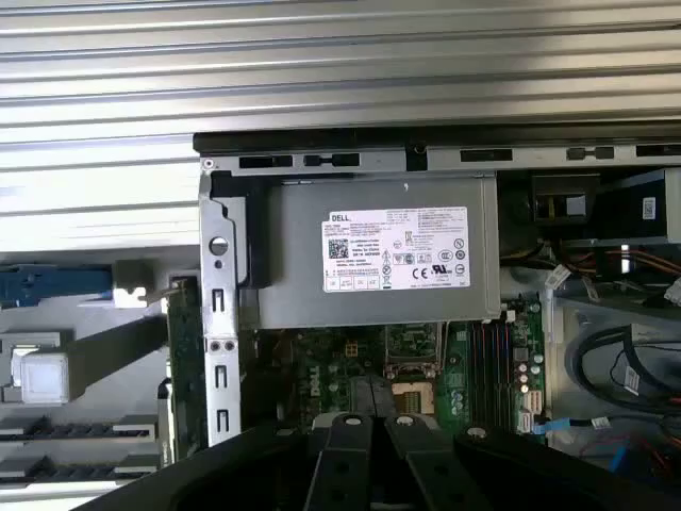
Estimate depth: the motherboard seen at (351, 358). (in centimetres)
Roughly 36.4 cm.
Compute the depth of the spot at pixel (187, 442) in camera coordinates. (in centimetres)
It's about 31.5 cm away.
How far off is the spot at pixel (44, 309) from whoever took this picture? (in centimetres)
Looks like 36.6 cm.
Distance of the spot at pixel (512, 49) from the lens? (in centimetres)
It's 37.2 cm away.
